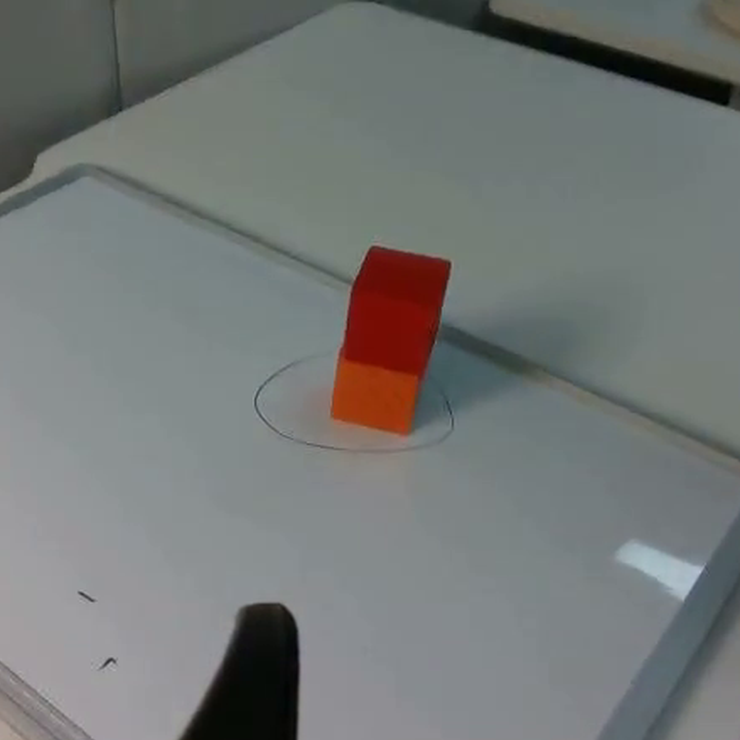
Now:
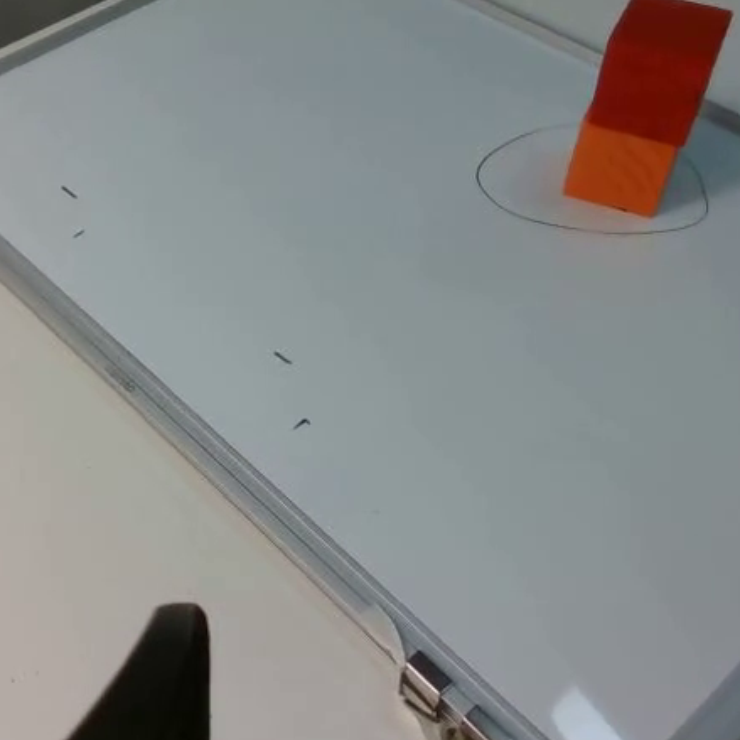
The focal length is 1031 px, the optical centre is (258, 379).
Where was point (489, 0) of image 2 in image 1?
[256, 239]
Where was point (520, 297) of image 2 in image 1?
[300, 517]
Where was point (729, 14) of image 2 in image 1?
[448, 264]
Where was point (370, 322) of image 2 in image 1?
[166, 552]
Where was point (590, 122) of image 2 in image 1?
[345, 357]
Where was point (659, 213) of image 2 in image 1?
[413, 431]
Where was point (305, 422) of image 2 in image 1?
[111, 661]
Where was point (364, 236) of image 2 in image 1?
[157, 467]
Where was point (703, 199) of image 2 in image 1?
[449, 417]
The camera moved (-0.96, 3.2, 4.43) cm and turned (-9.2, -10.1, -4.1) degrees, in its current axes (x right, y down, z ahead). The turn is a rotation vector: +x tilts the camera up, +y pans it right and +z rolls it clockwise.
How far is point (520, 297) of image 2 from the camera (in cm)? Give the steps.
Same point in image 1: (300, 517)
Lens distortion: small
With the camera's turn undone = (300, 517) rotated by (9.2, 10.1, 4.1) degrees = (480, 361)
Disparity in y = 361 − 297 = 64 px
Pixels from centre = 361 − 379 = -18 px
Depth = (focal length × move down − pixels from centre × move ahead) ÷ disparity = (1031 × 3.2 − (-18) × 4.43) ÷ 64 = (3299.2 − (-79.74)) ÷ 64 = 3378.94 ÷ 64 = 52.8 cm
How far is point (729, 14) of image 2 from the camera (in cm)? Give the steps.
Same point in image 1: (448, 264)
Lens distortion: small
With the camera's turn undone = (448, 264) rotated by (9.2, 10.1, 4.1) degrees = (669, 103)
Disparity in y = 103 − 14 = 89 px
Pixels from centre = 103 − 379 = -276 px
Depth = (focal length × move down − pixels from centre × move ahead) ÷ disparity = (1031 × 3.2 − (-276) × 4.43) ÷ 89 = (3299.2 − (-1222.68)) ÷ 89 = 4521.88 ÷ 89 = 50.8 cm
